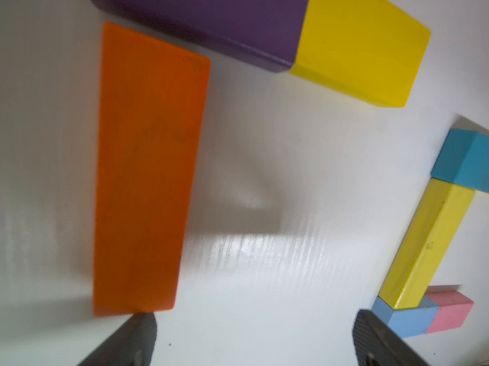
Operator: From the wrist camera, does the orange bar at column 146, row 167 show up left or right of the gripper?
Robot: left
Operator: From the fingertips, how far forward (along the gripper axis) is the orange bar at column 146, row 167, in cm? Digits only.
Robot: 0.6
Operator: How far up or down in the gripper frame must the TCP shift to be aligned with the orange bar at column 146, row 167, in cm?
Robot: 6.2 up
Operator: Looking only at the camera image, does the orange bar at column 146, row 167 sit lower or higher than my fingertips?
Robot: higher
